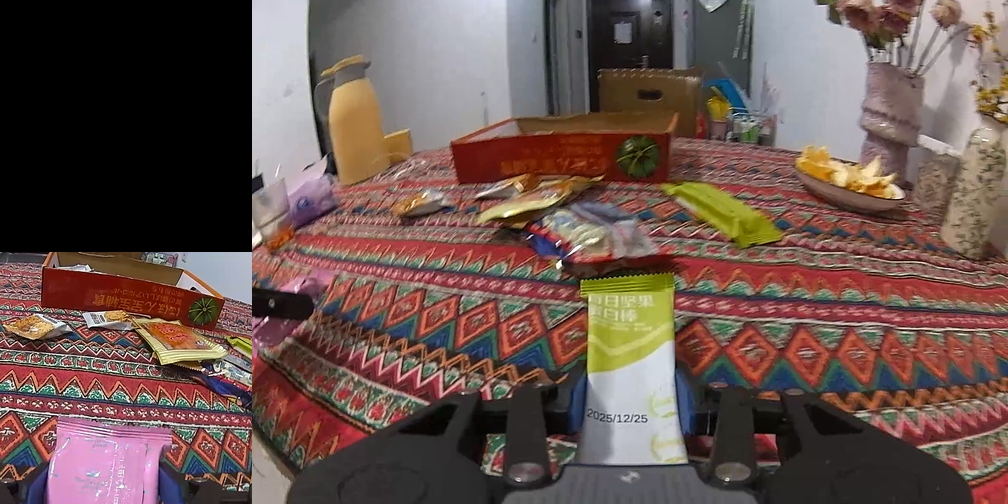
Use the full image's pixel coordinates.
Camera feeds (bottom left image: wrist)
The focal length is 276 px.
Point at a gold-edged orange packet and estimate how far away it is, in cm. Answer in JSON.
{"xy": [180, 341], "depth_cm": 34.6}
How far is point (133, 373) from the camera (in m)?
0.324
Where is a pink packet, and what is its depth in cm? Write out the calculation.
Pixel: (105, 483)
Edge pixels: (48, 477), (158, 489)
Apparent size = sqrt((158 - 48)**2 + (489 - 477)**2) = 111 px
True size ~ 5.5 cm
Depth = focal length * true size / apparent size = 276 * 5.5 / 111 = 13.7 cm
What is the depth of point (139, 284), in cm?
42.5
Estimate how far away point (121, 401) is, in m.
0.279
